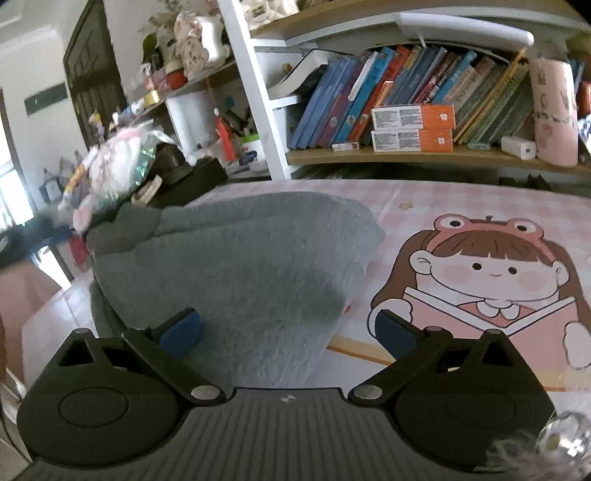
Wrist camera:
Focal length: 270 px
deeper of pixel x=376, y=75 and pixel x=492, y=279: pixel x=376, y=75
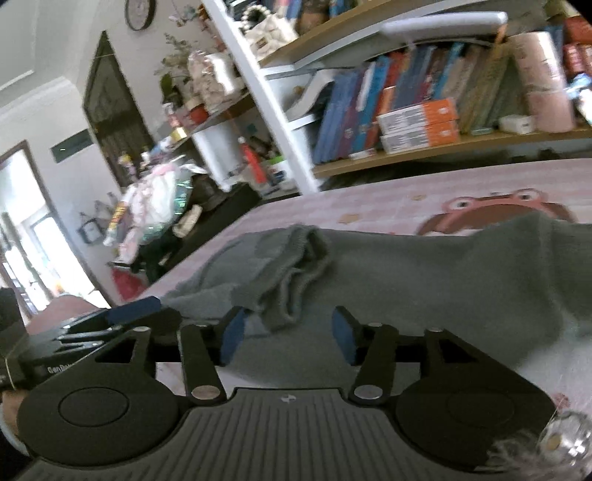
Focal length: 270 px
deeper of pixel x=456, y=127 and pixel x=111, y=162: pixel x=111, y=162
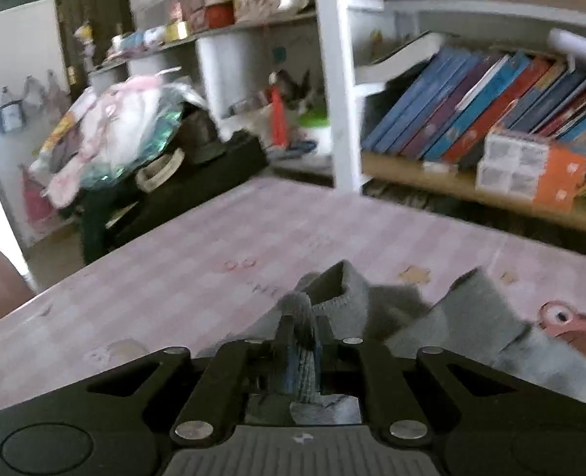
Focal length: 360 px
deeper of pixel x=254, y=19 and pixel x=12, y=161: pixel x=12, y=161
